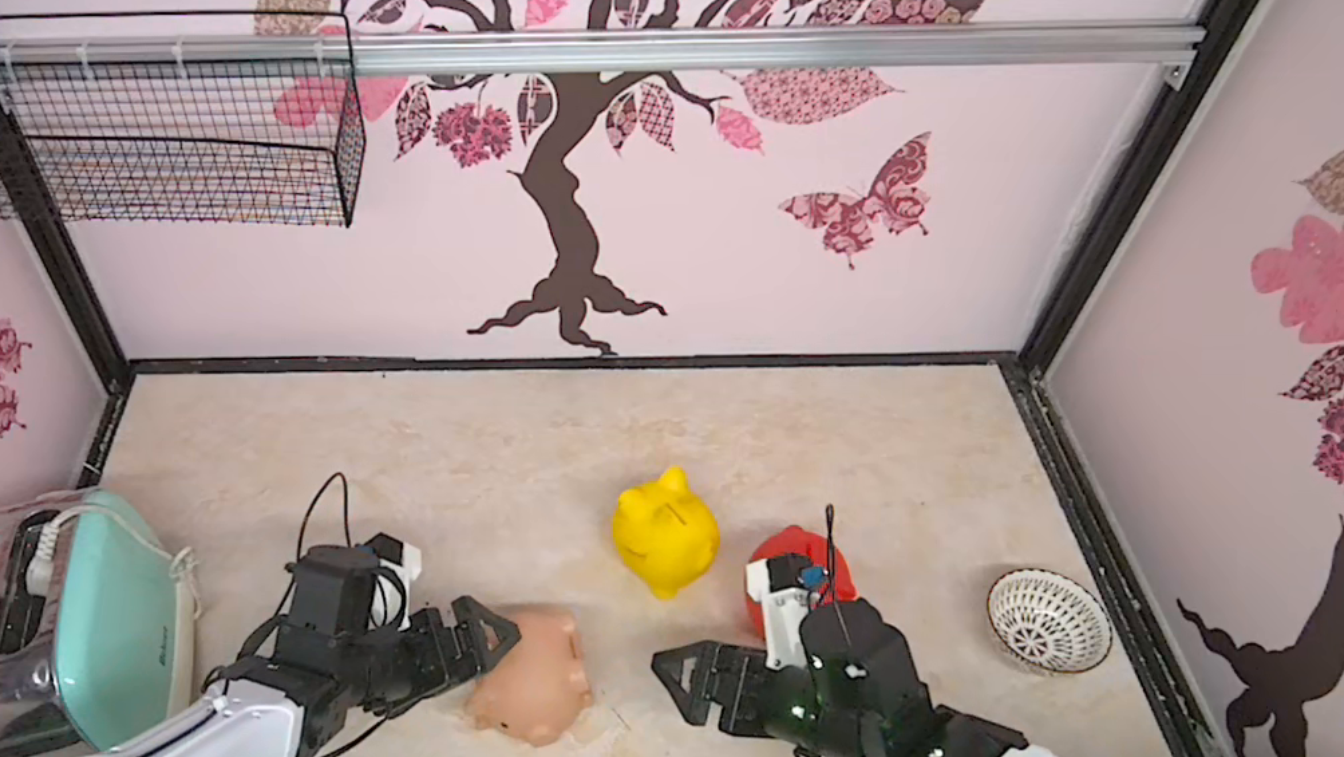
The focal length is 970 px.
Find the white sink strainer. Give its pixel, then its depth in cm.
(1052, 621), 97.7 cm
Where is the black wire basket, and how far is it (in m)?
(110, 146), 1.233 m
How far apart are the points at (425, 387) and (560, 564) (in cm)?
31.8
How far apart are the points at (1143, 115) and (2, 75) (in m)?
1.157
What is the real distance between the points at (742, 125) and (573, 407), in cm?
38.0
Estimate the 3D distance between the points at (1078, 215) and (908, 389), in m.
0.274
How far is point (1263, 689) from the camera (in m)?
0.930
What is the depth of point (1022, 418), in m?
1.188
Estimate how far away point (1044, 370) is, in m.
1.269
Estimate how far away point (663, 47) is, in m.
0.961
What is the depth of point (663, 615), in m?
1.007
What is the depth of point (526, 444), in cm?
116.0
